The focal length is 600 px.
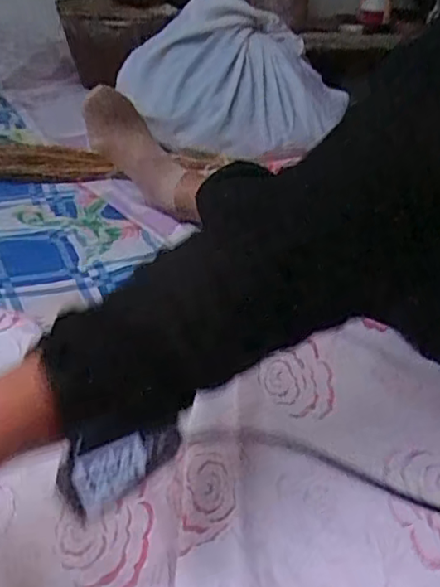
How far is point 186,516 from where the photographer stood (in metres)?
0.412

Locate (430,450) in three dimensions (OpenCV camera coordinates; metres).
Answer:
(0.165, 0.123, 0.475)

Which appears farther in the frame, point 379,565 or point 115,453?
point 379,565

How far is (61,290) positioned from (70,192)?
0.234 meters

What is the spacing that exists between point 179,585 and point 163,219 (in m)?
0.517

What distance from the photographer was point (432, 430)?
490 millimetres

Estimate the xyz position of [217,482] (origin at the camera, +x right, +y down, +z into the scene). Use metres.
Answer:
(-0.002, 0.136, 0.435)

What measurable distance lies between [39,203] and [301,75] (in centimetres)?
49.9

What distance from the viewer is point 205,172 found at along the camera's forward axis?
3.038 ft

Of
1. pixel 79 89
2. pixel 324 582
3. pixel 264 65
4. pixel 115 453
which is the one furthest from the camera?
pixel 79 89

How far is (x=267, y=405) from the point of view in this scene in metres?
0.517

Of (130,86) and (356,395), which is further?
(130,86)

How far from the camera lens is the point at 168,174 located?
84.6 cm

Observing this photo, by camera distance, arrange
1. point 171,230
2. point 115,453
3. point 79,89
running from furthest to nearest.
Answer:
1. point 79,89
2. point 171,230
3. point 115,453

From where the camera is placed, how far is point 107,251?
74.8cm

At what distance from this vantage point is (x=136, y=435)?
1.065ft

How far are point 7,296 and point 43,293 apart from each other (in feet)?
0.127

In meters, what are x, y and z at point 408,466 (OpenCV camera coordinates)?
(0.146, 0.134, 0.468)

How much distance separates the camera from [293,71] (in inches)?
39.77

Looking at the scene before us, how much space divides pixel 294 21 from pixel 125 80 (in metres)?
0.831

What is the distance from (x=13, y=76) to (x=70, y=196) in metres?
0.637

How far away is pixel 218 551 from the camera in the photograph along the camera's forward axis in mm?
390

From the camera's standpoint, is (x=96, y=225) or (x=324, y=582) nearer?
(x=324, y=582)
